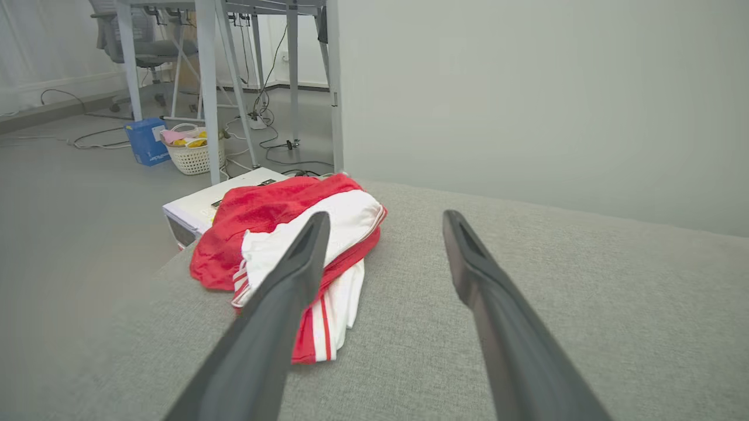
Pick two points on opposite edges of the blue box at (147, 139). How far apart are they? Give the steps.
True size: about 21.4 cm
Opposite edges: (142, 120), (155, 163)
Size in the image = sqrt((155 - 142)^2 + (163 - 120)^2) = 45 px
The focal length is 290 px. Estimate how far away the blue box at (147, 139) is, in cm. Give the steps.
Depth = focal length * true size / size in the image = 290 * 21.4 / 45 = 137.9 cm
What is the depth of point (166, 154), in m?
1.455
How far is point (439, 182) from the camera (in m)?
0.723
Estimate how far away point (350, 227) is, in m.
0.275
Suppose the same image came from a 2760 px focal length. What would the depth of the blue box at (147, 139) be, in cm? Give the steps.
Depth = focal length * true size / size in the image = 2760 * 21.4 / 45 = 1312.5 cm
